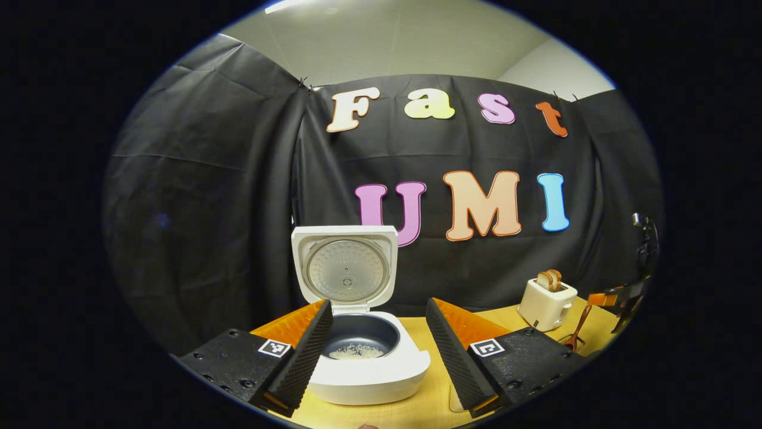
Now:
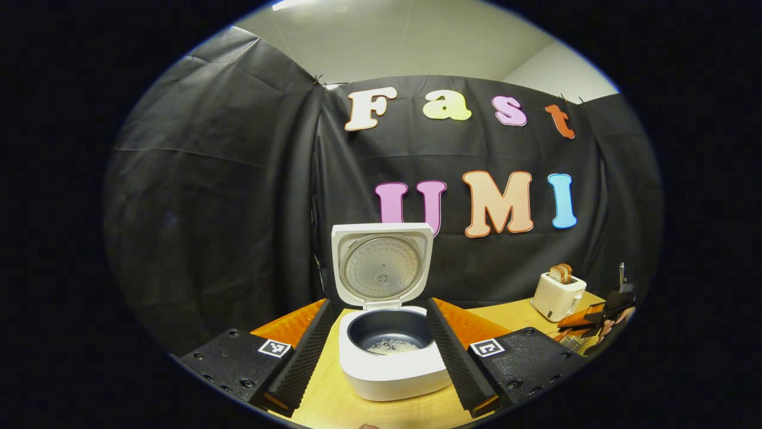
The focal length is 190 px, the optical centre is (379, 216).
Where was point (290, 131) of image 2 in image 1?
[271, 134]
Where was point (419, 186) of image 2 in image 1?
[398, 187]
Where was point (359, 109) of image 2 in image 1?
[342, 110]
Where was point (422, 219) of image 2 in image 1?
[399, 222]
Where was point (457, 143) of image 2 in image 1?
[439, 142]
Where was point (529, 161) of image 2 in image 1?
[517, 160]
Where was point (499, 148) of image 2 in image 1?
[484, 147]
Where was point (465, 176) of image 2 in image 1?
[446, 177]
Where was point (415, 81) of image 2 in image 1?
[399, 81]
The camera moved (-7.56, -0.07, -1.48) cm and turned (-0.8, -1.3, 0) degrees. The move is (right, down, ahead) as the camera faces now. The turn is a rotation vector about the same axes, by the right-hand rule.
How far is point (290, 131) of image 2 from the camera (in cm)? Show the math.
Same point in image 1: (271, 134)
Lens distortion: too large to triangulate
Depth by eye: about 69.0 cm
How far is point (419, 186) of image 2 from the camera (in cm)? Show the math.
Same point in image 1: (398, 187)
Lens distortion: small
Without the rotation = (398, 187) rotated by (0.8, 1.3, 0) degrees = (402, 184)
Shift in x = 402 - 419 = -17 px
Pixels from centre = 402 - 379 = 23 px
Depth = (focal length * move right - pixels from centre * move ahead) / shift = (190 * (-7.56) - 23 * (-1.48)) / (-17) = (-1436.4 - (-34.04)) / (-17) = -1402.36 / (-17) = 82.5 cm
